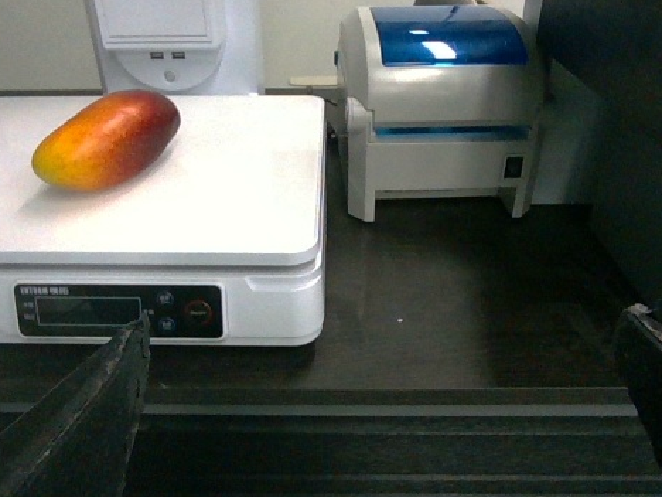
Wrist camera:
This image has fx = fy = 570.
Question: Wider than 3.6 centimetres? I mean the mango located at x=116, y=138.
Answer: yep

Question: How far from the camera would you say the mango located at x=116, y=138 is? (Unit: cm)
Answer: 39.5 centimetres

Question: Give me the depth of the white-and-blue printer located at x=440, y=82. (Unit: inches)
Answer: 18.8 inches

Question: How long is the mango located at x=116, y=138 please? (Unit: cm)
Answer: 10.9 centimetres

